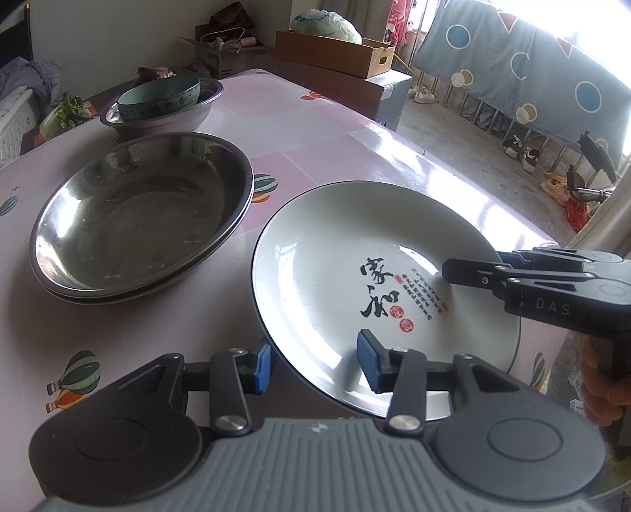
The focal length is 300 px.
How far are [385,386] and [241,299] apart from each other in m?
0.118

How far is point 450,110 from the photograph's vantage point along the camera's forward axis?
2.011 metres

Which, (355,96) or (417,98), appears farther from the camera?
(417,98)

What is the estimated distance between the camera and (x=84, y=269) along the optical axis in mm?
173

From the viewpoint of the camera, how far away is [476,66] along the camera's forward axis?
1.591 metres

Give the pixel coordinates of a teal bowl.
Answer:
(162, 97)

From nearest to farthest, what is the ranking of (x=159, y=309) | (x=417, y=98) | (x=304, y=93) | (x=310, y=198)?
(x=159, y=309)
(x=310, y=198)
(x=304, y=93)
(x=417, y=98)

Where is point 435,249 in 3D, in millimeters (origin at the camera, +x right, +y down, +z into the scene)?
(90, -15, 214)

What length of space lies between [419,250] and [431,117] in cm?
202.3

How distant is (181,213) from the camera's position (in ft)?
0.738

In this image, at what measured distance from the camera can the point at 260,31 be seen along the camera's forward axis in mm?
1248

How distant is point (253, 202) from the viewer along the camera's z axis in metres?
0.249

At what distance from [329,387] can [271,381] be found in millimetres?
40

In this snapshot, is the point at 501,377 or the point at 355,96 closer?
the point at 501,377

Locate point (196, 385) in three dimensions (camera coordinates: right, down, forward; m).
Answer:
(-0.040, 0.039, 0.087)

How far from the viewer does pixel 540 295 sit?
12.1 centimetres

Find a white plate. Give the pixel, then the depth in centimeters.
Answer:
(355,252), 20.7 centimeters

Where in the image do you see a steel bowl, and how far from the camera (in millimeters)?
(189, 114), 282 millimeters

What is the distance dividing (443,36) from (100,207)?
8.400 feet

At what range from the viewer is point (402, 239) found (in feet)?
0.720
